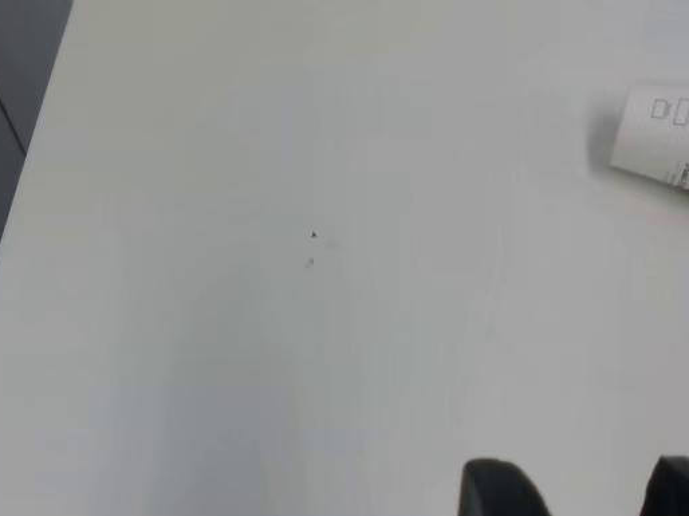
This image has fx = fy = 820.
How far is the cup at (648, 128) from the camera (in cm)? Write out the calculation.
Real span ≈ 6.1 cm
Edge pixels: (648, 86), (648, 177)
Span in the image = 177 − 86 = 91 px
Distance from the camera = focal length × real span ÷ span in the image = 820 × 6.1 ÷ 91 = 55.0 cm
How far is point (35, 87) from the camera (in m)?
1.13
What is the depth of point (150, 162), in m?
0.59
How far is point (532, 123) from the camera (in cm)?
59.7
